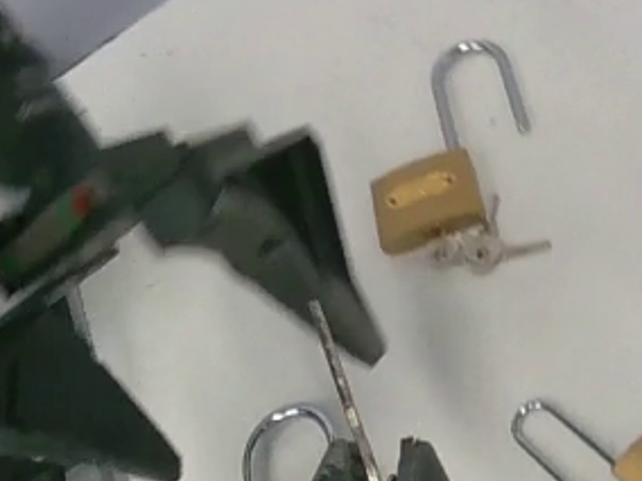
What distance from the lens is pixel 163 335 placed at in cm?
52.6

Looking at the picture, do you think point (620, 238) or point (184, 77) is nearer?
point (620, 238)

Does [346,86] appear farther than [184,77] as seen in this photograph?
No

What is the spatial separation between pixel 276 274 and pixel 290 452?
21.2cm

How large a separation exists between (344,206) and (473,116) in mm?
89

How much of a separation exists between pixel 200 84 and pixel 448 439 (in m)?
0.337

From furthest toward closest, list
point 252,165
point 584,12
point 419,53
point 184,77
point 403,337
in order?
point 184,77 → point 419,53 → point 584,12 → point 403,337 → point 252,165

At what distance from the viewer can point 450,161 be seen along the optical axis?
474 mm

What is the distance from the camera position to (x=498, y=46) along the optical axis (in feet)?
1.711

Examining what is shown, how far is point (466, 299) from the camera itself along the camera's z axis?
0.441 m

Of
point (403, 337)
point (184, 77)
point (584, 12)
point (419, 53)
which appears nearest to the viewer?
point (403, 337)

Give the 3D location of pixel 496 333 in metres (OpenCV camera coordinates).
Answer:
(0.086, 0.045, 0.423)

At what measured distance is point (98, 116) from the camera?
0.672 metres

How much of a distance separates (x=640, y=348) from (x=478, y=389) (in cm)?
7.8

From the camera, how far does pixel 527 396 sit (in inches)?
15.64

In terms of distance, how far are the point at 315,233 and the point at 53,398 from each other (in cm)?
10.6

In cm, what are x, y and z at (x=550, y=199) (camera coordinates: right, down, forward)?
(11.8, -2.1, 45.0)

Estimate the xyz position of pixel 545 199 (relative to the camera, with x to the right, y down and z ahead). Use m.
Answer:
(0.116, -0.021, 0.451)

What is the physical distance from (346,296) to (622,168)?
214 millimetres

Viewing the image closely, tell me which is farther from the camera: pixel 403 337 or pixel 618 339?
pixel 403 337

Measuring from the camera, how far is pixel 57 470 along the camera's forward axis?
1.666 feet

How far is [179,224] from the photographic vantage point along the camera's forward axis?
0.212 meters

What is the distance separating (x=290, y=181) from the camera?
0.281m
